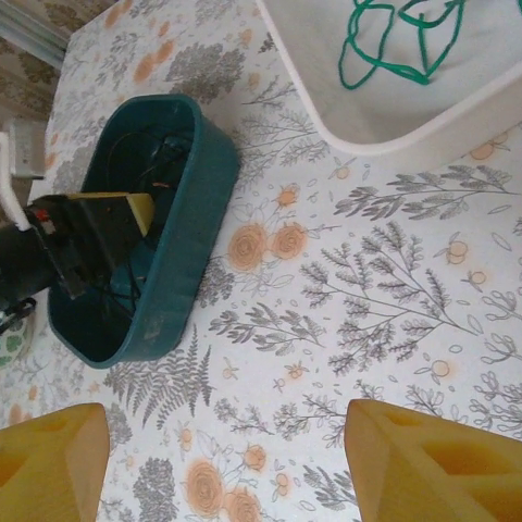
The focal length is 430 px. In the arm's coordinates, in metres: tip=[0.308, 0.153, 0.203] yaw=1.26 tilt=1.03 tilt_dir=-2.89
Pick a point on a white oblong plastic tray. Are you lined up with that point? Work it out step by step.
White oblong plastic tray: pixel (398, 141)
Going straight down, the gripper lands at: (463, 419)
Error right in the picture: about 0.014 m (as if seen from straight overhead; perspective puts the point's pixel left of the landing spot)
Error up in the picture: about 0.132 m
Picture right, in the arm's axes = (cos(yaw), sin(yaw)) = (cos(1.26), sin(1.26)) = (0.306, 0.952)
Picture up, in the arm's axes = (-sin(yaw), cos(yaw)) = (-0.952, 0.306)
Move = error right * picture right + error up * picture up = 0.014 * (0.306, 0.952) + 0.132 * (-0.952, 0.306) = (-0.121, 0.054) m
New position = tip + move = (0.308, 0.153) + (-0.121, 0.054) = (0.187, 0.207) m
Length of the move = sqrt((-0.121)^2 + 0.054^2) = 0.133 m
Lined up (within 0.02 m)? 0.133 >= 0.02, so no
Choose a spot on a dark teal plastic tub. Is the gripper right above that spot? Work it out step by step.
Dark teal plastic tub: pixel (108, 339)
Going straight down, the gripper lands at: (463, 419)
Error right in the picture: about -0.309 m
Error up in the picture: about 0.085 m
Picture right, in the arm's axes = (cos(yaw), sin(yaw)) = (cos(1.26), sin(1.26)) = (0.306, 0.952)
Picture up, in the arm's axes = (-sin(yaw), cos(yaw)) = (-0.952, 0.306)
Move = error right * picture right + error up * picture up = -0.309 * (0.306, 0.952) + 0.085 * (-0.952, 0.306) = (-0.175, -0.268) m
New position = tip + move = (0.308, 0.153) + (-0.175, -0.268) = (0.133, -0.115) m
Length of the move = sqrt((-0.175)^2 + (-0.268)^2) = 0.320 m
Lined up (within 0.02 m)? 0.320 >= 0.02, so no
